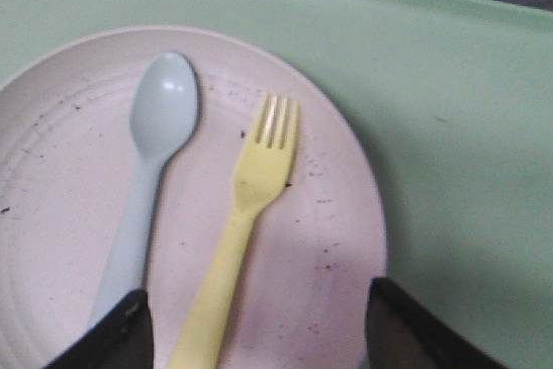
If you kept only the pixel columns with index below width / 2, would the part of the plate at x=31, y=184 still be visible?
Yes
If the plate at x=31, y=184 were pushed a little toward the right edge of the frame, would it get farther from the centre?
No
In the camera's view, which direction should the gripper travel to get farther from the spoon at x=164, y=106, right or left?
Right
